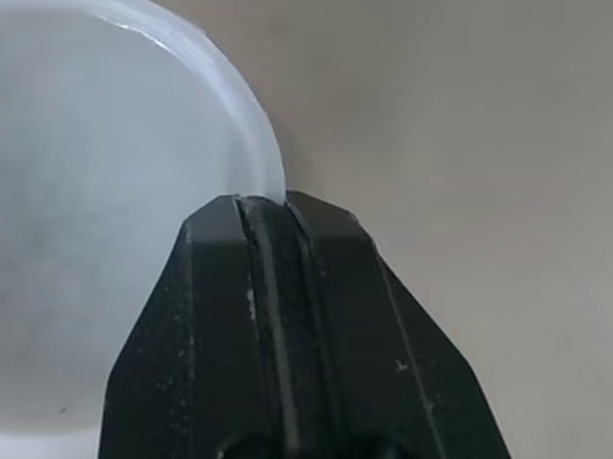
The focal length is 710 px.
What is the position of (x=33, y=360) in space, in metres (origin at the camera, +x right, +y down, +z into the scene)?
(-0.039, 0.019, 0.100)

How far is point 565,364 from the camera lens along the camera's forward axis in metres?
0.119

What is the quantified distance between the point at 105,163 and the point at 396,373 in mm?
55

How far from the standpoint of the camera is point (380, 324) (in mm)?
69

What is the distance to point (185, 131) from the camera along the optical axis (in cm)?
10.1

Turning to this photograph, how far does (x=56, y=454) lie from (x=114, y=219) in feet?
0.111

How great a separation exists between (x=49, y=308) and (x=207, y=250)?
3.3 cm

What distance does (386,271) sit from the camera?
7.8 cm

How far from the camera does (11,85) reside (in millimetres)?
90

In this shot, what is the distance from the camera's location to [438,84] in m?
0.105

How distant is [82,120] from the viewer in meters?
0.097

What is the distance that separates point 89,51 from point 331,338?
5.3 cm

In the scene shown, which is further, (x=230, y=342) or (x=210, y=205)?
(x=210, y=205)

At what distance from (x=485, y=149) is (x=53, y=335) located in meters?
0.069

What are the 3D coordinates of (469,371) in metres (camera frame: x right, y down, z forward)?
(0.014, 0.013, 0.069)

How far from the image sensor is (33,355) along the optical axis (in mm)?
100

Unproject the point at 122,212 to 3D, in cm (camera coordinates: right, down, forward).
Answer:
(-2.7, -0.2, 10.2)

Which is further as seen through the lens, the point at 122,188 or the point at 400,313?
the point at 122,188

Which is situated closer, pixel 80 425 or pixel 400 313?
pixel 400 313

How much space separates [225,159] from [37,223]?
0.029 m

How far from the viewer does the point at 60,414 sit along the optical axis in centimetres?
10.1
